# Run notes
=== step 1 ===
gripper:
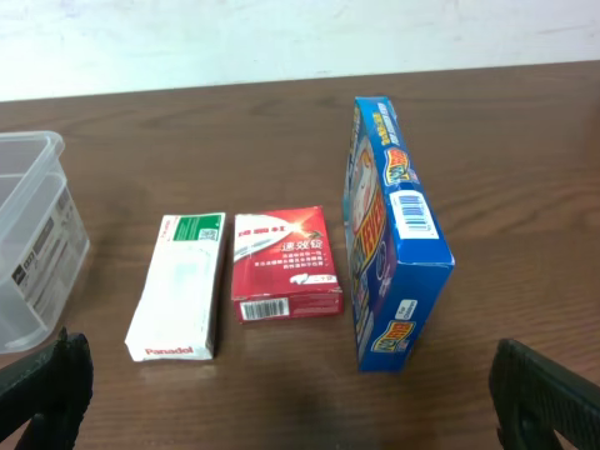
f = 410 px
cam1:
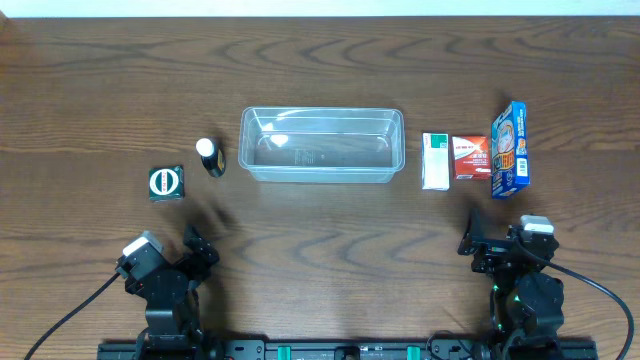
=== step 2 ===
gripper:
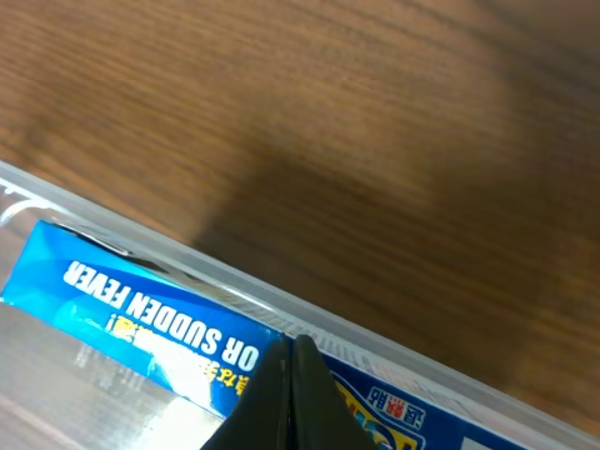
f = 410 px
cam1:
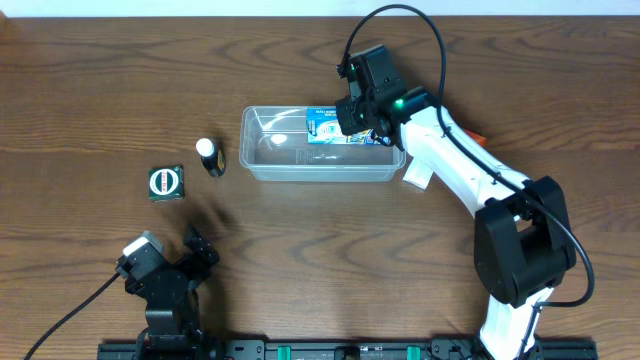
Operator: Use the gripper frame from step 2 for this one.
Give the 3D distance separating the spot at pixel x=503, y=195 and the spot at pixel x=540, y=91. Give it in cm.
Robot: 5.6 cm.
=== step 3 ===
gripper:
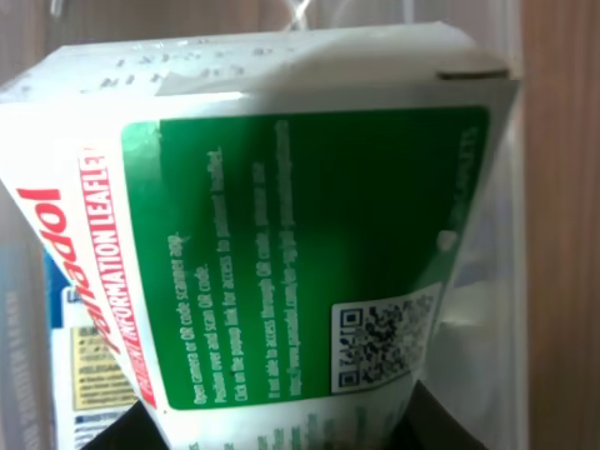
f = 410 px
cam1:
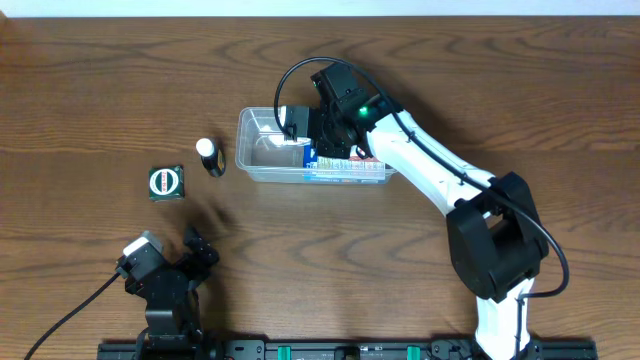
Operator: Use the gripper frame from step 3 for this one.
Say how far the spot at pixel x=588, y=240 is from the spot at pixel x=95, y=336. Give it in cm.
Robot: 25.8 cm.
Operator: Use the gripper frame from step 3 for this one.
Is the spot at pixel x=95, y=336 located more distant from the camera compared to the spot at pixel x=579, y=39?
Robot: No.
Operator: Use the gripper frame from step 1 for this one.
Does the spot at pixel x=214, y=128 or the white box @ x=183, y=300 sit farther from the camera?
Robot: The spot at pixel x=214, y=128.
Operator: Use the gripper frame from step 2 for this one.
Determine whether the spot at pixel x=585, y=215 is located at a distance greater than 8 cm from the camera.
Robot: Yes.
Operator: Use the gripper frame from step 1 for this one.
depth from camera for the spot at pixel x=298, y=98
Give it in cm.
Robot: 54.1 cm.
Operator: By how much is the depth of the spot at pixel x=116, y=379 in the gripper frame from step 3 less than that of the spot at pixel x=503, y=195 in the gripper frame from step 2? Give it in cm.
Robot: 5.6 cm.
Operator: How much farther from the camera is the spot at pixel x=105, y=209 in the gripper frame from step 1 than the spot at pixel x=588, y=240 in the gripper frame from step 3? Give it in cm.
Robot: 13.8 cm.
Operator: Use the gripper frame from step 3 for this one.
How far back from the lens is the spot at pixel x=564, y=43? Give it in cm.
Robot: 22.5 cm.
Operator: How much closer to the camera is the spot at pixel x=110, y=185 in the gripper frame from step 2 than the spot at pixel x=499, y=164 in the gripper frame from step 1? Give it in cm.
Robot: 19.0 cm.
